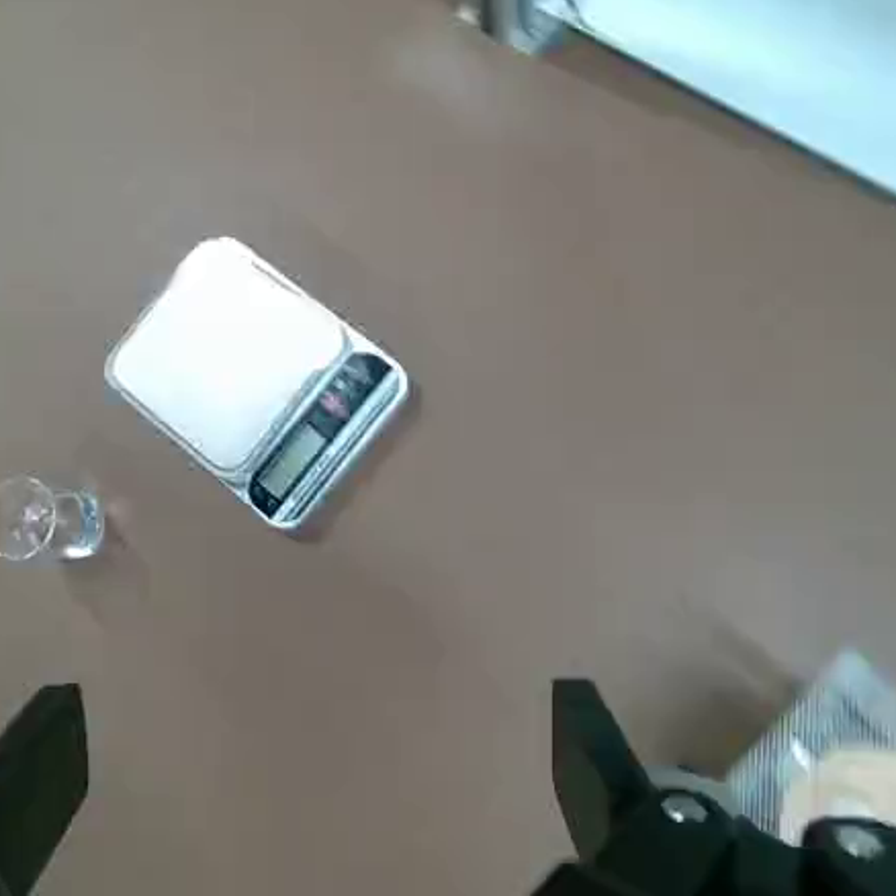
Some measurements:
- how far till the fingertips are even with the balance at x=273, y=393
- about 42.3 centimeters
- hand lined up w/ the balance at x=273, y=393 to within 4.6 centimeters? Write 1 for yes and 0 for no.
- 0
